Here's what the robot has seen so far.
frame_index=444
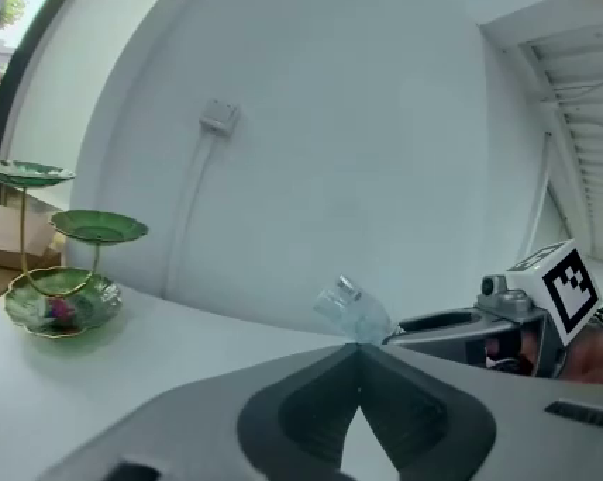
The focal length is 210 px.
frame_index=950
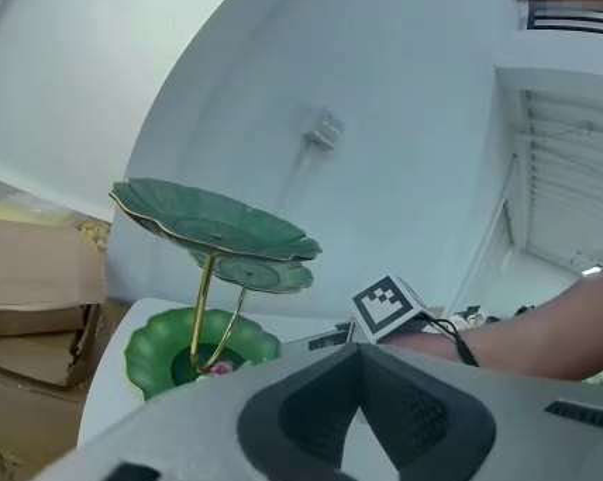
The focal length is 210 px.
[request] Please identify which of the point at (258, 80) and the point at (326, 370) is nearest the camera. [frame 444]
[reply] point at (326, 370)
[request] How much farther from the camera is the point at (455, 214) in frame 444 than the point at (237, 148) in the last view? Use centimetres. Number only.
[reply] 33.5
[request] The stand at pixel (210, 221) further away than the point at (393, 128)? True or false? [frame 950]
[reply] false
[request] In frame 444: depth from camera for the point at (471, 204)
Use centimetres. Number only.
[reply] 80.7
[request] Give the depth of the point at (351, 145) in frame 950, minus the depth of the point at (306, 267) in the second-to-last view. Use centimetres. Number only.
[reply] -11.5
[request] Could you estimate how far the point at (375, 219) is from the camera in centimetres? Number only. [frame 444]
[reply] 71.4
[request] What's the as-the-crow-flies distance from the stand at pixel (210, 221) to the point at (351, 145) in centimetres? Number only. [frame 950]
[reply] 51.1
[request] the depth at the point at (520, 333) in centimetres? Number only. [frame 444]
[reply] 9.9
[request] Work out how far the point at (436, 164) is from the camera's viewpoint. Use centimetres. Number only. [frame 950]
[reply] 80.0
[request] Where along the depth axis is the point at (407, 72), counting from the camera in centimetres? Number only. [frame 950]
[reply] 55.7
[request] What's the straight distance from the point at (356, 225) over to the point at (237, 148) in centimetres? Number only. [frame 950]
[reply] 44.6
